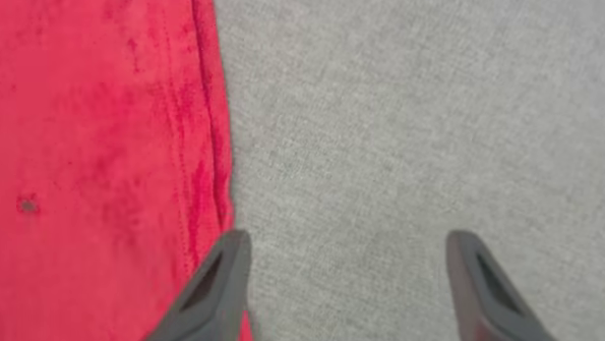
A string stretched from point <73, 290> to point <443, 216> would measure 16.2 centimetres.
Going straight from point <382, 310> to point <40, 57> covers 18.8 centimetres.
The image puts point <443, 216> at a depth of 22.0 centimetres.
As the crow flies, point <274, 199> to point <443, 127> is 8.4 centimetres.
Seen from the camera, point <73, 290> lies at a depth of 20.9 centimetres.
